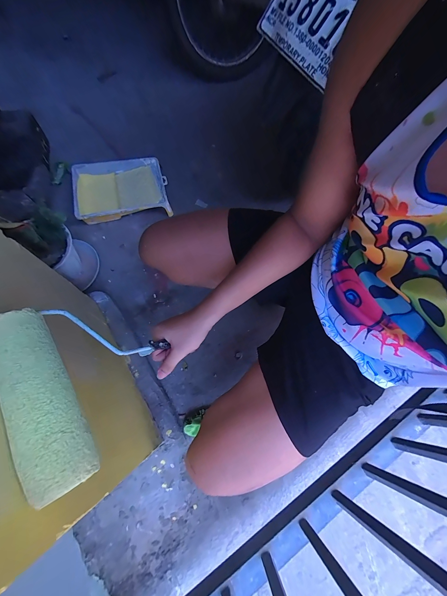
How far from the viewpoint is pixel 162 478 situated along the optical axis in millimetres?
632

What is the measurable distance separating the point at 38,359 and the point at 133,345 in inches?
20.53

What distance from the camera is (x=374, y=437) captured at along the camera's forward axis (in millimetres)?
630

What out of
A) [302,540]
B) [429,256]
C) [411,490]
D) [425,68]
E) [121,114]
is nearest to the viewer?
[425,68]

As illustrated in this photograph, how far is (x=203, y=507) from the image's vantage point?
68.0 cm

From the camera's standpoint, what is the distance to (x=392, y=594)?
0.76 metres

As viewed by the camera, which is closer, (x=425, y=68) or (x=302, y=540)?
(x=425, y=68)

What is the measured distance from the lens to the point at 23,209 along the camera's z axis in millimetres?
743

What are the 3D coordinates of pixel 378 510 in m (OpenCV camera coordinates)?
(0.496, 0.681, 0.771)

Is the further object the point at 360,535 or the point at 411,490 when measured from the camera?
the point at 360,535

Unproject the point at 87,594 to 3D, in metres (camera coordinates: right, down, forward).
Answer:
(-0.317, 0.691, 0.560)

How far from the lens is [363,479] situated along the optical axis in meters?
0.57

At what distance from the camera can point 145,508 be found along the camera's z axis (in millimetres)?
612

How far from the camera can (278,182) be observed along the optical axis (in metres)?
0.82

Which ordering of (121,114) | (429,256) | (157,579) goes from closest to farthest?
(429,256)
(157,579)
(121,114)

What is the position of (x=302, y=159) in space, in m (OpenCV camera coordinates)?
(0.233, -0.406, 0.705)

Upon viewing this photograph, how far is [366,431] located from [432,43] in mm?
919

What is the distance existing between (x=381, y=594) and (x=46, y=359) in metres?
1.19

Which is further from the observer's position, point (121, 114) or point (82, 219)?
point (121, 114)

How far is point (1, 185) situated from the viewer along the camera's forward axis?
71.8 cm

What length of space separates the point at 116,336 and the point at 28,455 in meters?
0.54

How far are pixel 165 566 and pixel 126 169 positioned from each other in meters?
1.28

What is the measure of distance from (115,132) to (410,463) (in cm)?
181.9
